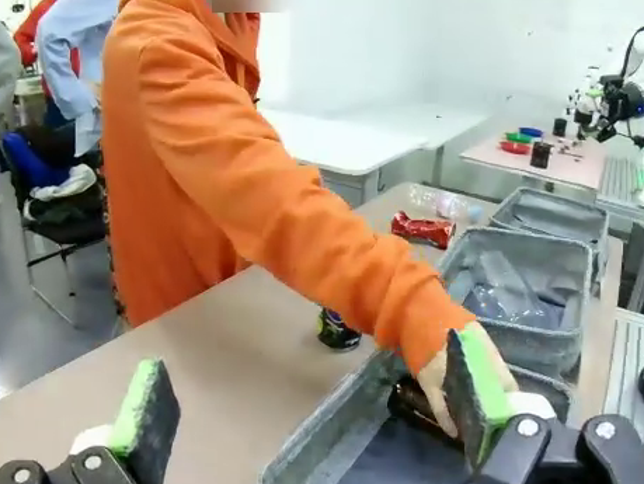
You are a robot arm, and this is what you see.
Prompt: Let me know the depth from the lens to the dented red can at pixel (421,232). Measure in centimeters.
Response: 98.1 centimeters.

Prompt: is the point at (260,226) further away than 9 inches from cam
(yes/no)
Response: Yes.

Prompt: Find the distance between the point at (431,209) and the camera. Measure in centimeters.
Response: 117.6 centimeters.

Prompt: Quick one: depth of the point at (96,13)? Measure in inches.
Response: 49.0 inches.

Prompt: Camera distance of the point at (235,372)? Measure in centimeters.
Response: 61.2 centimeters.

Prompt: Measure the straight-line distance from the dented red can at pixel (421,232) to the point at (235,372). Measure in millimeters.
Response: 510 millimeters.

